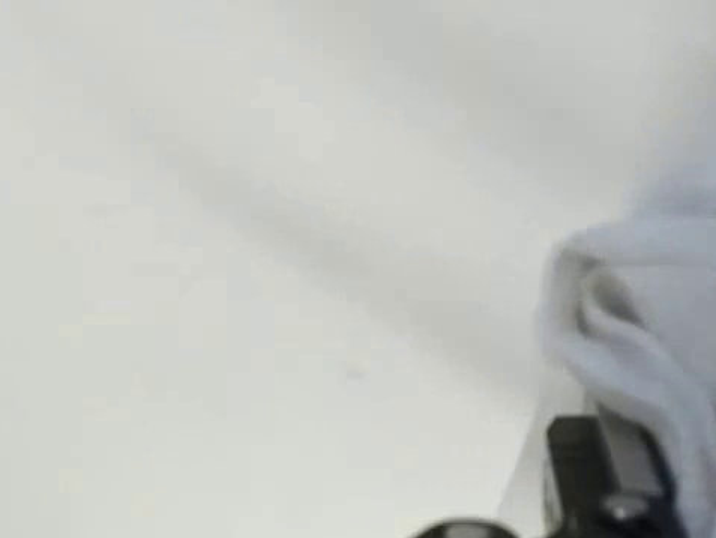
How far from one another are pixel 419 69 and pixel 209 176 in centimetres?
4.9

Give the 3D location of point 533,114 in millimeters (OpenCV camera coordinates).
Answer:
(29, -25, 182)

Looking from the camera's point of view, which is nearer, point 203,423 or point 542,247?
point 542,247

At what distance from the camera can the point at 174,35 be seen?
0.21 meters

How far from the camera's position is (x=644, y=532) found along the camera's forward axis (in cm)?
12.0

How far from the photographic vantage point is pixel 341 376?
8.44 inches

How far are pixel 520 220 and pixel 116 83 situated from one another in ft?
0.27

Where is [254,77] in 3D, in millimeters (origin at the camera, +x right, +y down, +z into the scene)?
(-18, -34, 203)

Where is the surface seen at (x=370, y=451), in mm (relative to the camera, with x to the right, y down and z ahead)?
(3, 36, 217)

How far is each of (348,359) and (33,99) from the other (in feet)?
0.27

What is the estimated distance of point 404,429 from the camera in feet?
0.69

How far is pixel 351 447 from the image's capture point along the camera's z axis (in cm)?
21.9

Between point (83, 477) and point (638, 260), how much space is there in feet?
0.48

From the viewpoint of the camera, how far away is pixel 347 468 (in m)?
0.22

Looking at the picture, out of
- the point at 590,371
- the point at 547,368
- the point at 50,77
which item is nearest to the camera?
the point at 590,371

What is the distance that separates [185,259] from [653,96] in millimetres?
98

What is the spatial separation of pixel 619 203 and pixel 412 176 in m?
0.04

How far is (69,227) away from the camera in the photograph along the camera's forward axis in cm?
23.2

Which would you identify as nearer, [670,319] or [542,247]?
[670,319]

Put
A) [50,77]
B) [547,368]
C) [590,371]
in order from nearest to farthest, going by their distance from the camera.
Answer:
1. [590,371]
2. [547,368]
3. [50,77]

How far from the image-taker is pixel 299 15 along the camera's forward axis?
0.20 metres

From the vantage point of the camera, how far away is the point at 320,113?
19.9 cm

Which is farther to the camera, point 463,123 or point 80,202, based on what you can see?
point 80,202
